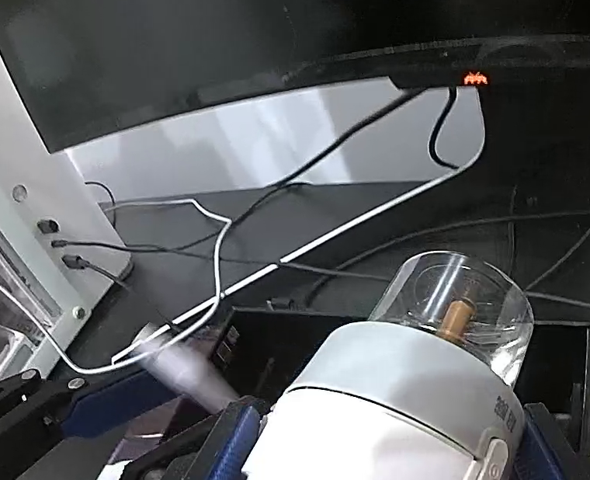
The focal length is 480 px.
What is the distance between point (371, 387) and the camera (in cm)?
8.6

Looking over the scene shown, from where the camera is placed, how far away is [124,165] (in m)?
0.904

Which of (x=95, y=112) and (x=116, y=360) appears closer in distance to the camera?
(x=95, y=112)

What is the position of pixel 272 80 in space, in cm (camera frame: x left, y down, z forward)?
(1.1, -6.8, 19.5)

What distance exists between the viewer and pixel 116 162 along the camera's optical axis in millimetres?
910

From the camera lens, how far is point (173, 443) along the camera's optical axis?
0.131 metres

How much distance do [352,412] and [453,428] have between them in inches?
0.77

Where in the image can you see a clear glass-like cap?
(454, 311)

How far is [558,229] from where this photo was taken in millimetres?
302

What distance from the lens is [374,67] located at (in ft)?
0.554

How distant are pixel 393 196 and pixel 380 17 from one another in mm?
272

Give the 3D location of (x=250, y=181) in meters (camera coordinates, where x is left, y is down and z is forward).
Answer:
(0.074, -0.095, 0.770)

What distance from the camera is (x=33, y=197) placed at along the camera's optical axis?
39.9 cm

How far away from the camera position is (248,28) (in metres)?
0.184

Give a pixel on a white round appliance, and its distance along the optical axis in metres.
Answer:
[388,454], 0.076 metres

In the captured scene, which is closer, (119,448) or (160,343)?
(119,448)

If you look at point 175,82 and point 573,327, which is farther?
point 175,82

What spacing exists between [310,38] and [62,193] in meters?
0.343

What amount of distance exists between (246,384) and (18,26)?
0.270 m
